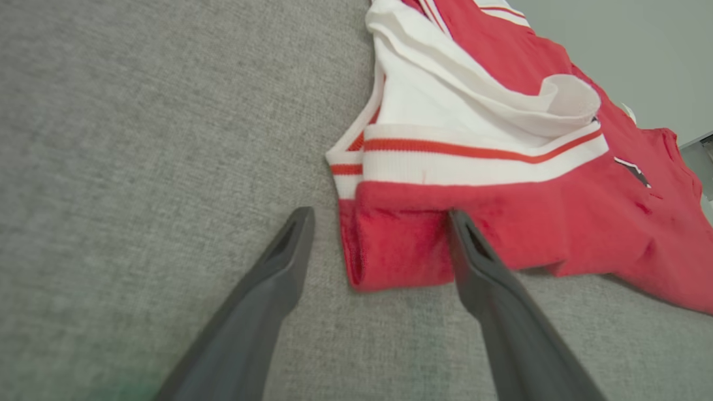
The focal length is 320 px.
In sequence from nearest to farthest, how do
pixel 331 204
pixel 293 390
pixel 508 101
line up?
pixel 293 390
pixel 331 204
pixel 508 101

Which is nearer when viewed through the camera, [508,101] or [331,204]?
[331,204]

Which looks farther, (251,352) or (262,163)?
(262,163)

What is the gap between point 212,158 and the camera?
91 mm

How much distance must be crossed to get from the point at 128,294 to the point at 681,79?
1034 mm

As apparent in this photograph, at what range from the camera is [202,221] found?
0.275 ft

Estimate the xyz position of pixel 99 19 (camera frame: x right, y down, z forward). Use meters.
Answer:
(-0.075, -0.053, 0.093)

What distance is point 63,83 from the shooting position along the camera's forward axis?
3.21 inches

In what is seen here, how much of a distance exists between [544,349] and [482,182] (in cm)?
6.5

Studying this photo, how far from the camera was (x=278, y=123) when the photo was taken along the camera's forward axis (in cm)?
10.5

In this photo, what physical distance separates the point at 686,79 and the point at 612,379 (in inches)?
35.78

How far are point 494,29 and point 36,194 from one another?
9.97 inches

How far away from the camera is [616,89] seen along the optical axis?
2.322 feet

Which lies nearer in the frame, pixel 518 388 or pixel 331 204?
pixel 518 388

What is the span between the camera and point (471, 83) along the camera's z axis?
0.148 metres

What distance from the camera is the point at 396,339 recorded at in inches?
3.71

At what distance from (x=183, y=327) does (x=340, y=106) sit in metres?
0.087

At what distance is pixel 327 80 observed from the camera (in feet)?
0.404

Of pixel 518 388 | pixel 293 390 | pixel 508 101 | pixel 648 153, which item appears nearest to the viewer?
pixel 518 388

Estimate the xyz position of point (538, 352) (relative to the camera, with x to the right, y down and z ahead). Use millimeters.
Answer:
(35, 29, 59)

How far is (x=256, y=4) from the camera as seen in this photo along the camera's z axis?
0.123 metres

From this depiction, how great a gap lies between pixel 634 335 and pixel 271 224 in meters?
0.183

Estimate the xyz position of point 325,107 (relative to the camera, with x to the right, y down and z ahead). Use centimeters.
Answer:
(-1.1, -3.4, 11.7)
